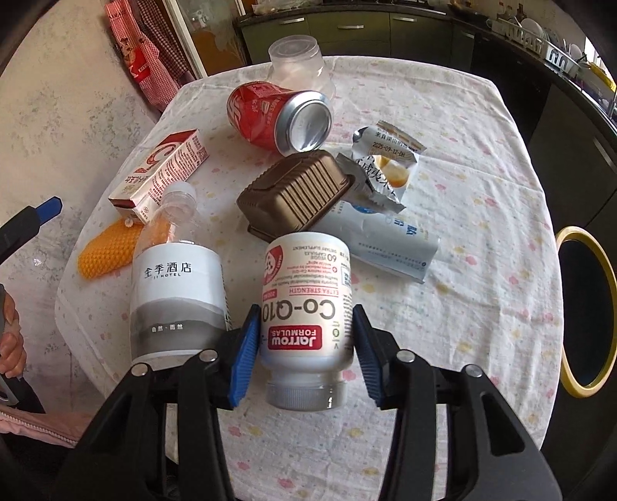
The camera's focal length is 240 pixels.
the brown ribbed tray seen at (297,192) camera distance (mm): 127
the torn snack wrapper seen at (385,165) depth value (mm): 162
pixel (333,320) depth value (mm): 98
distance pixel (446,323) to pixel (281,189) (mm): 127
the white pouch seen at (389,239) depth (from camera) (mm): 129
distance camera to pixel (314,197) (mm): 133
